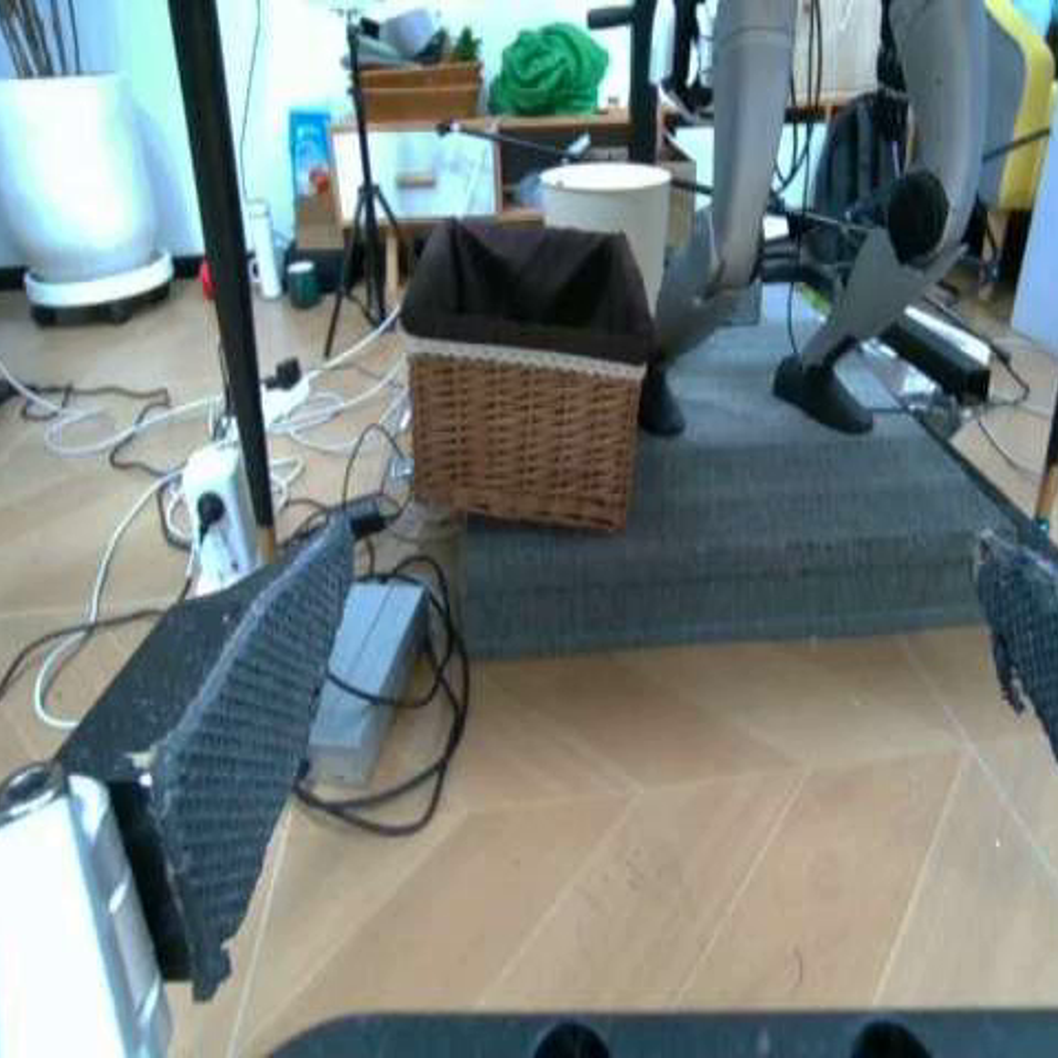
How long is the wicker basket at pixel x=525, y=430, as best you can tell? It's 290 mm long.
